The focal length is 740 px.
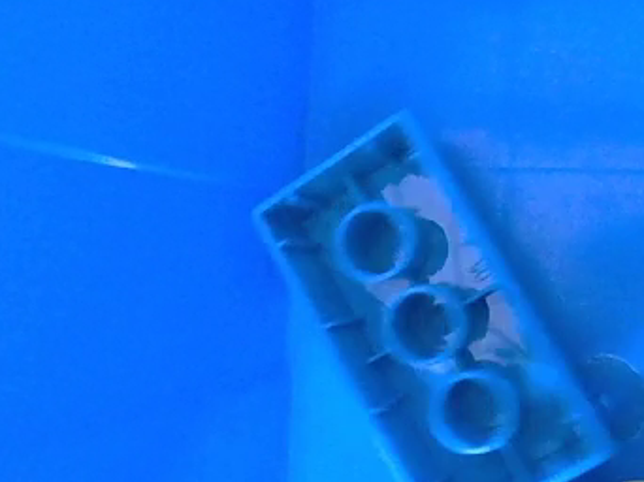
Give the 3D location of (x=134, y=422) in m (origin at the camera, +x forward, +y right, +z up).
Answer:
(0.112, -0.027, -0.027)

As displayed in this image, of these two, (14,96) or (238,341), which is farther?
(238,341)

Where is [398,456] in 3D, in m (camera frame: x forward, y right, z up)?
(0.116, 0.012, -0.034)

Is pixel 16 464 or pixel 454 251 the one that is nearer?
pixel 16 464

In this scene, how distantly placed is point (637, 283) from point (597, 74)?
3.9 cm

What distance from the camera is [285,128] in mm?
143

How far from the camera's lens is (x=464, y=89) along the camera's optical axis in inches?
5.47

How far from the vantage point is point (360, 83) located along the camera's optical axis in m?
0.147

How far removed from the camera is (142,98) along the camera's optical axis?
0.361ft

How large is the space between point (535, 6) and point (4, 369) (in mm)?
105

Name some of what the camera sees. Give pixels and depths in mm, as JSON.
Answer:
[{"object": "blue brick", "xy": [430, 330], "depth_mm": 120}]

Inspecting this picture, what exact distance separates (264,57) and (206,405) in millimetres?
62

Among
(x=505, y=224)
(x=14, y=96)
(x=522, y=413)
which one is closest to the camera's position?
(x=14, y=96)

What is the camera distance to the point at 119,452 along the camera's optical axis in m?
0.109

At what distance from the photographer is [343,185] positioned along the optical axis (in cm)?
12.9

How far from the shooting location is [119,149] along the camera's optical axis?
0.351 feet

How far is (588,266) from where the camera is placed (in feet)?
0.422

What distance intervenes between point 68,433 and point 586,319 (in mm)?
86
